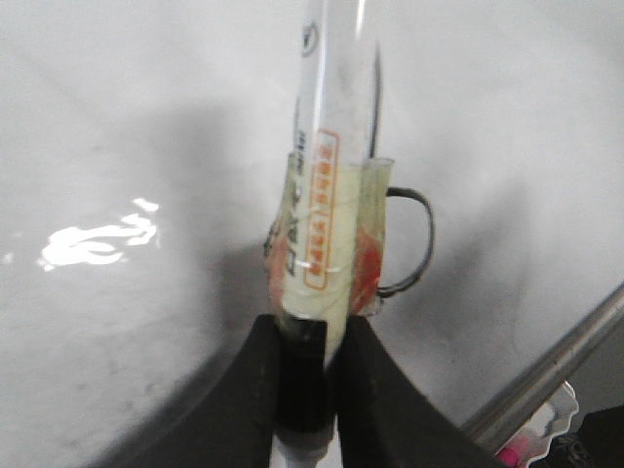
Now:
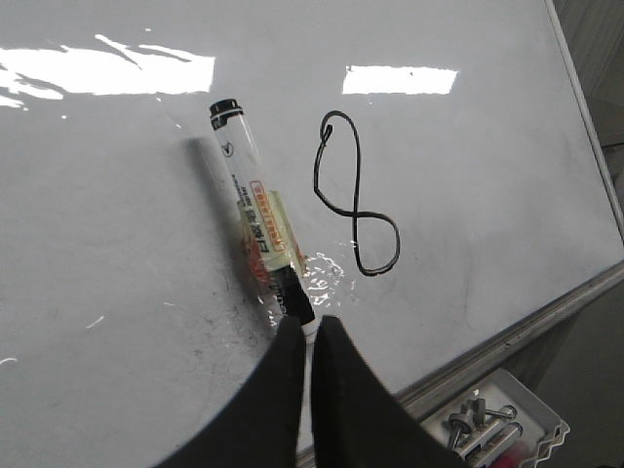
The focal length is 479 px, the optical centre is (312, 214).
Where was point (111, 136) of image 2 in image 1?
out of view
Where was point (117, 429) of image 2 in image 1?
out of view
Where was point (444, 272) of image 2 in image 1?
[492, 274]
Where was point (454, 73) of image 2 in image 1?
out of view
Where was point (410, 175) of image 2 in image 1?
[463, 123]
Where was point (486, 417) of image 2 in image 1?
hidden
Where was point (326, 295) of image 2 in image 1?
hidden
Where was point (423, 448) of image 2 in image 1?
on the gripper
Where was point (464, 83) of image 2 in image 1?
out of view
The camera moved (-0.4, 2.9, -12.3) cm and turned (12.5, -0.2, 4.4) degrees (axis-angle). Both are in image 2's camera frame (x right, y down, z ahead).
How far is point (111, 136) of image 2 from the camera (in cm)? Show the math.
Match in image 1: out of view, so can't triangulate
Depth ≈ 20.5 cm
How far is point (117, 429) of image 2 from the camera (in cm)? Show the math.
Match in image 1: out of view, so can't triangulate
Depth ≈ 18.4 cm
